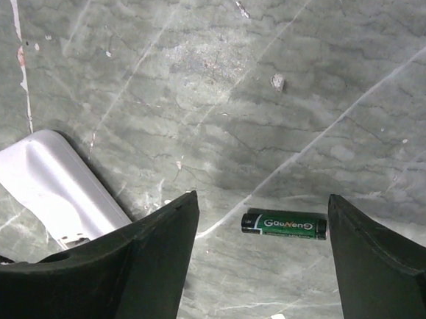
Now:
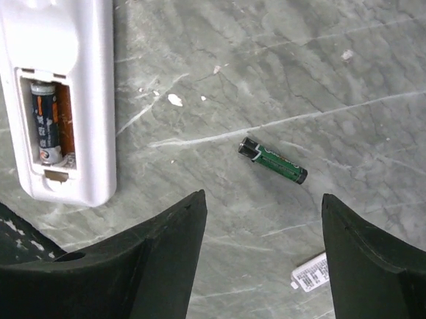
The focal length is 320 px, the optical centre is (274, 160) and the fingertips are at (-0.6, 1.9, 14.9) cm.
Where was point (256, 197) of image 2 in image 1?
[299, 257]
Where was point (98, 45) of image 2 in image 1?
[84, 196]
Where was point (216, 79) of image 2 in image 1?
[185, 172]
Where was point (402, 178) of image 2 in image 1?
out of view
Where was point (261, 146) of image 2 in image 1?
[261, 217]
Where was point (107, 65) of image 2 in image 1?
[101, 205]
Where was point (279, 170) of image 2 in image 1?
[294, 236]
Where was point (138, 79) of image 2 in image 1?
[137, 200]
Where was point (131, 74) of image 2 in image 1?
[131, 199]
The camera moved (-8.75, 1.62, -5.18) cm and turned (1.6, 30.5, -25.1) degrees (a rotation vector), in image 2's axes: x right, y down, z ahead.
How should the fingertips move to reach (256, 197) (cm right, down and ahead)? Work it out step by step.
Same point in image 1: (299, 257)
Lens distortion: small
With the camera's turn undone = (299, 257) rotated by (-1.6, -30.5, 25.1) degrees = (67, 242)
Shift in x = 67 - 256 = -189 px
Pixels from centre = 67 - 274 = -207 px
Depth = (focal length × move right - pixels from centre × move ahead) / shift = (320 × (-8.75) - (-207) × (-5.18)) / (-189) = (-2800 - 1072.26) / (-189) = -3872.26 / (-189) = 20.5 cm
Right of the camera = (x - centre x) × depth / focal length = (256 - 274) × 20.5 / 320 = -1.2 cm
Down from the camera = (y - centre y) × depth / focal length = (197 - 160) × 20.5 / 320 = 2.4 cm
Offset = (right, down, depth) - fingertips = (-1.2, 2.4, 20.5) - (-0.6, 1.9, 14.9) = (-0.6, 0.5, 5.6) cm
Is that point where the fingertips would close? no
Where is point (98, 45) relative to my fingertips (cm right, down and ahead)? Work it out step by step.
Same point in image 1: (84, 196)
Lens distortion: small
With the camera's turn undone = (84, 196) rotated by (-1.6, -30.5, 25.1) degrees = (-297, 29)
Shift in x = -297 - 98 = -395 px
Pixels from centre = -297 - 274 = -571 px
Depth = (focal length × move right - pixels from centre × move ahead) / shift = (320 × (-8.75) - (-571) × (-5.18)) / (-395) = (-2800 - 2957.78) / (-395) = -5757.78 / (-395) = 14.6 cm
Right of the camera = (x - centre x) × depth / focal length = (98 - 274) × 14.6 / 320 = -8.0 cm
Down from the camera = (y - centre y) × depth / focal length = (45 - 160) × 14.6 / 320 = -5.2 cm
Offset = (right, down, depth) - fingertips = (-8.0, -5.2, 14.6) - (-0.6, 1.9, 14.9) = (-7.4, -7.1, -0.3) cm
Is that point where the fingertips would close? no
